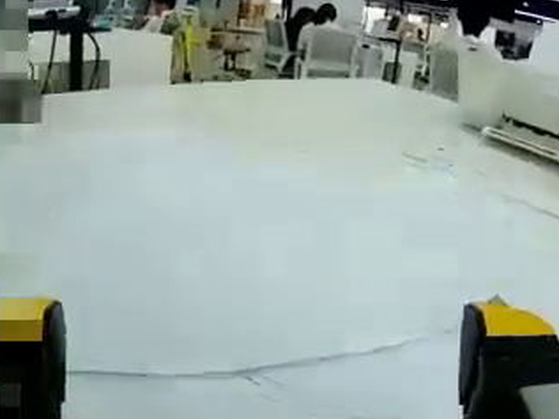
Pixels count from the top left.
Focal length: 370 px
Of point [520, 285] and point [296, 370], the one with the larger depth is point [520, 285].
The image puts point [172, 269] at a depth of 21 cm.
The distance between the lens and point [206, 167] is 34 cm.
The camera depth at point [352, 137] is 49 cm.
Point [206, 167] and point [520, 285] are 29 cm apart.
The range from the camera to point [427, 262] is 24 cm.
